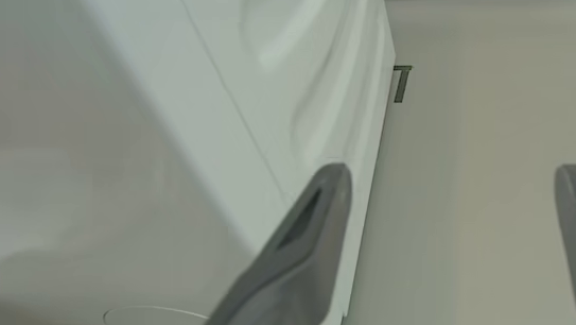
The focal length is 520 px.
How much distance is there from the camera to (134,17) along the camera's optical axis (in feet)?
0.732

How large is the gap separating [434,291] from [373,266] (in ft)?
0.219

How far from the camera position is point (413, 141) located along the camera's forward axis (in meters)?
0.608

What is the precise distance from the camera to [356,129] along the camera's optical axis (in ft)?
1.667

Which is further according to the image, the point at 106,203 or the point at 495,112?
the point at 495,112

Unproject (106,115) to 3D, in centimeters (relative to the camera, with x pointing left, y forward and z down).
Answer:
(7.5, 24.7, -2.1)

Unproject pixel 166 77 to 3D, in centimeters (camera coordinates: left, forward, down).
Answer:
(5.0, 24.2, -3.7)

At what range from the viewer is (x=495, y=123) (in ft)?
1.920

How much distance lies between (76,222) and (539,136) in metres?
0.460

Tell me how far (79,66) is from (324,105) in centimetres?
22.1

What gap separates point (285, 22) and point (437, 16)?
0.493m

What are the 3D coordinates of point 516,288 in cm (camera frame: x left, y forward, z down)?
(-20.2, 44.4, 11.6)

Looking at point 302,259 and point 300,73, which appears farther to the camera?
point 300,73

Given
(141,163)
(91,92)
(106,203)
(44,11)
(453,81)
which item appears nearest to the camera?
(44,11)

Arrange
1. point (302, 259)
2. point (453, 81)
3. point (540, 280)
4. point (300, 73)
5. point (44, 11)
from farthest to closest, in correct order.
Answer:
point (453, 81), point (540, 280), point (300, 73), point (44, 11), point (302, 259)

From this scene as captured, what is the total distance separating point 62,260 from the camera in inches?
14.38

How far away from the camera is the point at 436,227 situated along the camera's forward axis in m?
0.515

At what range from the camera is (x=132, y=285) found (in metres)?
0.374

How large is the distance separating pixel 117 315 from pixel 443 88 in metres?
0.444

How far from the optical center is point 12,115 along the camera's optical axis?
0.261 metres

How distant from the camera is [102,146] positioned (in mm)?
265

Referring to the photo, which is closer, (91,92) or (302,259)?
(302,259)

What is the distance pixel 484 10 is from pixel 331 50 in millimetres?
426
